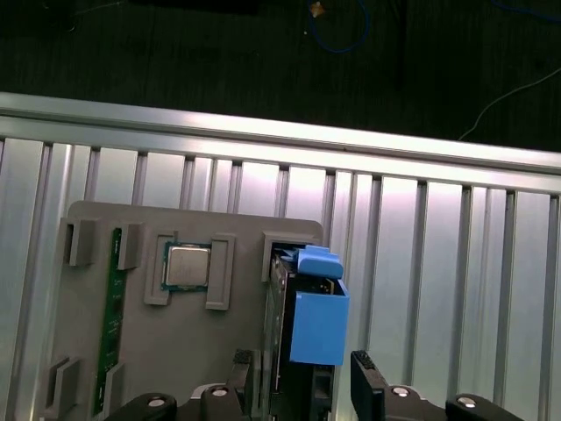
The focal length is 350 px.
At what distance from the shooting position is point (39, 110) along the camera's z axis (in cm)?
28.1

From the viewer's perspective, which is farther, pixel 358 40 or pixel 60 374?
pixel 358 40

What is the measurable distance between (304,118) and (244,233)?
34.88 inches

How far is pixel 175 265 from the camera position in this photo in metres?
0.263

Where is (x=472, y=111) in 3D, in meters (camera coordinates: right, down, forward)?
(0.633, -0.337, 1.133)

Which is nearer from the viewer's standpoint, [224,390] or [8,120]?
[224,390]

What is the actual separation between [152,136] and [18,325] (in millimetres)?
184

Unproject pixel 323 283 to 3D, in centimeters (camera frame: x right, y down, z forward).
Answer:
(1.7, 2.8, 13.9)

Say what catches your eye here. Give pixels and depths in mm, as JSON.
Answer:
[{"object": "green memory stick", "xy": [110, 325], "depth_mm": 252}, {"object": "processor chip", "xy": [186, 266], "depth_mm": 265}, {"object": "disk", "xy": [315, 329], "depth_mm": 128}]

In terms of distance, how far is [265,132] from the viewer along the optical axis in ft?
0.946

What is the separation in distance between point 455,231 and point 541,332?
0.366ft

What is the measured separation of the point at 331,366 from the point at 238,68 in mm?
1105

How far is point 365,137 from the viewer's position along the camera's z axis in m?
0.291

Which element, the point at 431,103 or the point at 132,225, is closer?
the point at 132,225

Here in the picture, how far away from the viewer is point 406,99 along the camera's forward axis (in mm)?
1119

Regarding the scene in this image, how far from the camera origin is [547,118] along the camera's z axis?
3.773ft

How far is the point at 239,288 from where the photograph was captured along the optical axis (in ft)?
0.899

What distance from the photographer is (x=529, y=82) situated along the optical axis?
1155mm
